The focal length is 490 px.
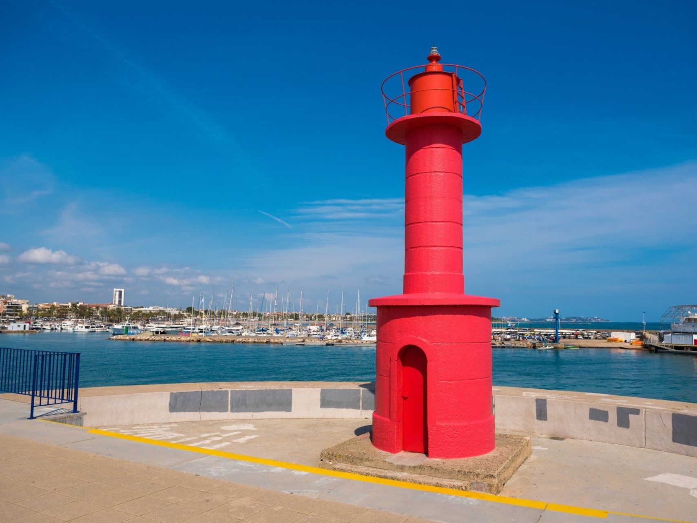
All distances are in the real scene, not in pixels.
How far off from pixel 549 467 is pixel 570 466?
36 centimetres

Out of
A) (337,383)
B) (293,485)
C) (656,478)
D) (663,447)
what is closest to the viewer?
(293,485)

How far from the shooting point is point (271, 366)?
54.7 m

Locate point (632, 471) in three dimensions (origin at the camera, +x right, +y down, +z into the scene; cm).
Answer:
(411, 304, 697)

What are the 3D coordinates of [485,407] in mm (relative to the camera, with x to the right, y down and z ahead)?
(2136, 2262, 7540)

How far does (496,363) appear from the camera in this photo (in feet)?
201

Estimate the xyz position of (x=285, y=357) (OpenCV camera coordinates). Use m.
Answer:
(-8.40, 12.92, 66.14)

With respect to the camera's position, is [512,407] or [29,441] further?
[512,407]

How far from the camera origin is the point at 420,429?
7502 mm

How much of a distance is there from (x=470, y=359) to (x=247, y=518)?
4.16 meters

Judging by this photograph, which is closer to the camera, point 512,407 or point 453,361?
point 453,361

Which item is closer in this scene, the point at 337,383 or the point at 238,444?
the point at 238,444

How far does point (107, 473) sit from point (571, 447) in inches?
285

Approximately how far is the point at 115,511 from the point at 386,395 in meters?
4.19

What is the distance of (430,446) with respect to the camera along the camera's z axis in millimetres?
7125

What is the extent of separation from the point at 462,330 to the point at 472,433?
1519mm

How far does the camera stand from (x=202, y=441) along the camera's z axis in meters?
8.60

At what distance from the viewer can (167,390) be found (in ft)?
33.8

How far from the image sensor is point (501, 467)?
6487 millimetres

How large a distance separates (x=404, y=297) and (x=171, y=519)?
4381 millimetres

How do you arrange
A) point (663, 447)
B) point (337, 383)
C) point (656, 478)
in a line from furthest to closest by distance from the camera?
point (337, 383)
point (663, 447)
point (656, 478)

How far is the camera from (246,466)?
5.94 m

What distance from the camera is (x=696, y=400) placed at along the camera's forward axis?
34731 mm
